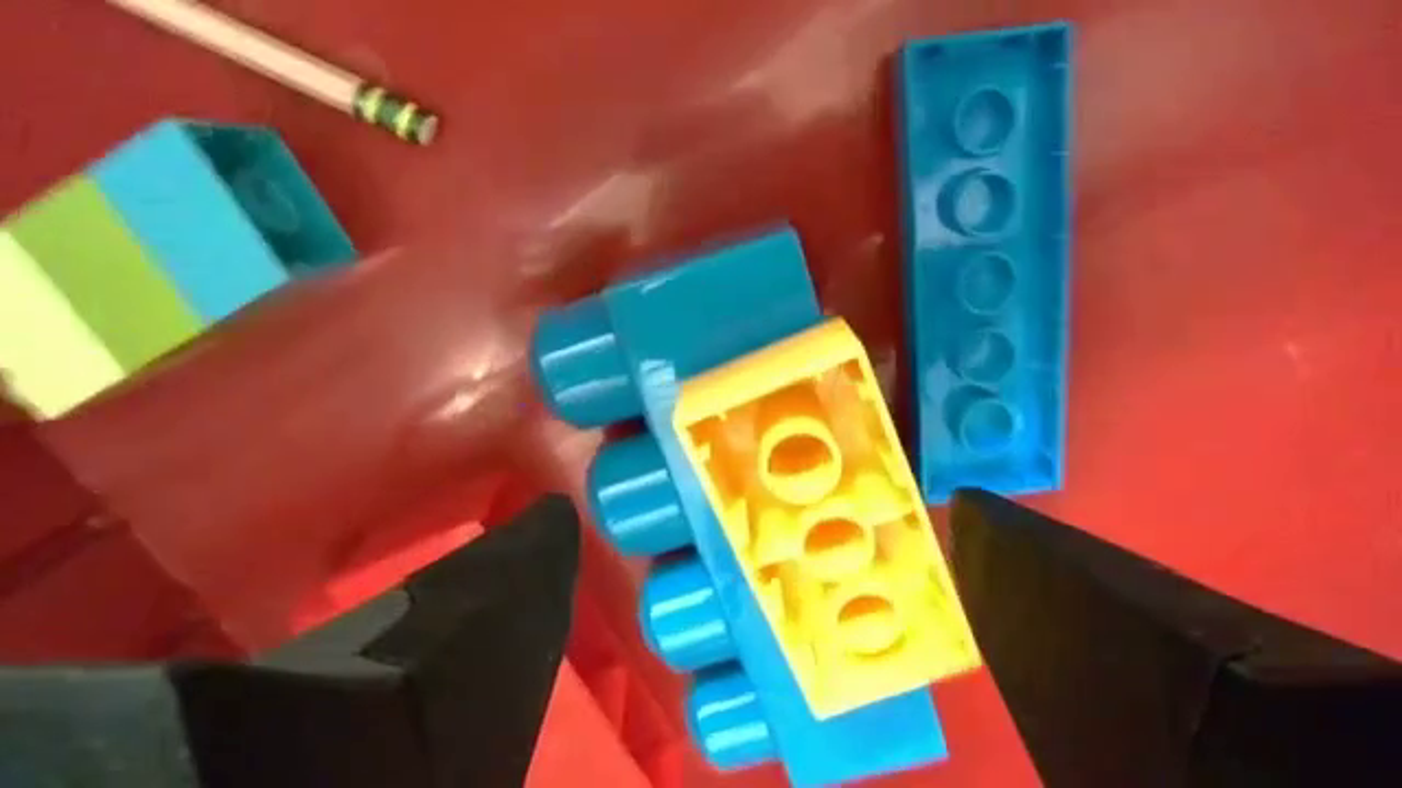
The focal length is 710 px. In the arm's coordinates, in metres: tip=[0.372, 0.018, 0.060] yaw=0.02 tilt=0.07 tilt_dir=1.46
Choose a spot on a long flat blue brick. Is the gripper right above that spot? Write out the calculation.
Long flat blue brick: pixel (989, 261)
Going straight down, the gripper lands at: (769, 512)
Gap right in the image ≈ 0.049 m
Gap up in the image ≈ 0.036 m
Image right, in the arm's axes = (cos(yaw), sin(yaw)) = (cos(0.02), sin(0.02)) = (1.000, 0.020)
Image up, in the arm's axes = (-sin(yaw), cos(yaw)) = (-0.020, 1.000)
Move = gap right × image right + gap up × image up = 0.049 × (1.000, 0.020) + 0.036 × (-0.020, 1.000) = (0.048, 0.037) m
Target = tip + move = (0.372, 0.018) + (0.048, 0.037) = (0.420, 0.055) m
Length of the move = √(0.048² + 0.037²) = 0.061 m
Lined up (within 0.02 m)? 0.061 ≥ 0.02, so no
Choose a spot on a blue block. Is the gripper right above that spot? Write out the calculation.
Blue block: pixel (636, 493)
Going straight down, the gripper lands at: (769, 512)
Gap right in the image ≈ -0.023 m
Gap up in the image ≈ -0.005 m (measured parallel to the ground, though from here the point appears above the landing spot)
Image right, in the arm's axes = (cos(yaw), sin(yaw)) = (cos(0.02), sin(0.02)) = (1.000, 0.020)
Image up, in the arm's axes = (-sin(yaw), cos(yaw)) = (-0.020, 1.000)
Move = gap right × image right + gap up × image up = -0.023 × (1.000, 0.020) + (-0.005) × (-0.020, 1.000) = (-0.023, -0.005) m
Target = tip + move = (0.372, 0.018) + (-0.023, -0.005) = (0.349, 0.013) m
Length of the move = √((-0.023)² + (-0.005)²) = 0.024 m
Lined up (within 0.02 m)? 0.024 ≥ 0.02, so no
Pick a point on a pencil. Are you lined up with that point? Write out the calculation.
Pencil: pixel (288, 53)
Going straight down, the gripper lands at: (769, 512)
Gap right in the image ≈ -0.092 m
Gap up in the image ≈ 0.077 m
Image right, in the arm's axes = (cos(yaw), sin(yaw)) = (cos(0.02), sin(0.02)) = (1.000, 0.020)
Image up, in the arm's axes = (-sin(yaw), cos(yaw)) = (-0.020, 1.000)
Move = gap right × image right + gap up × image up = -0.092 × (1.000, 0.020) + 0.077 × (-0.020, 1.000) = (-0.094, 0.075) m
Target = tip + move = (0.372, 0.018) + (-0.094, 0.075) = (0.278, 0.093) m
Length of the move = √((-0.094)² + 0.075²) = 0.120 m
Lined up (within 0.02 m)? 0.120 ≥ 0.02, so no
